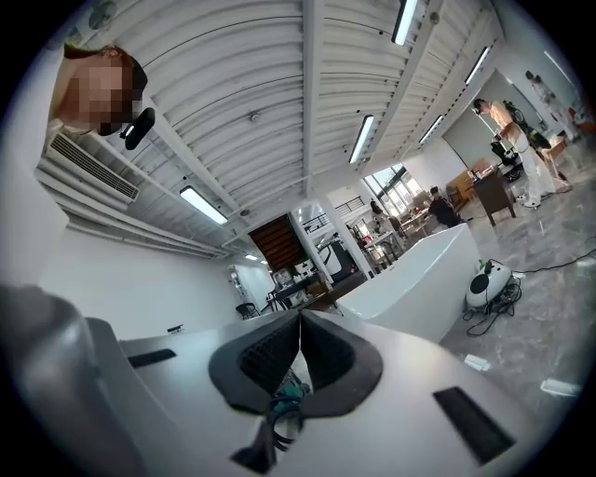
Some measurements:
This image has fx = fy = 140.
Of the surface at column 340, row 141 and the surface at column 227, row 228, which lies nearer to the camera?
1) the surface at column 340, row 141
2) the surface at column 227, row 228
1
Given 8 m, is the surface at column 413, row 229 nearer the camera than that?
1) Yes
2) No
1
How much distance separates the camera from the surface at column 392, row 129?
1) 2.65 m
2) 0.97 m
3) 4.37 m
4) 1.60 m
1
How far from the camera would you say the surface at column 275, row 183 is?
1) 4.30 m
2) 2.88 m
2
The surface at column 172, row 283 — depth?
1) 2.00 m
2) 1.16 m
1
How far off is the surface at column 241, row 286 from whoever took this picture?
1) 2.20 m
2) 4.59 m
3) 9.55 m
2
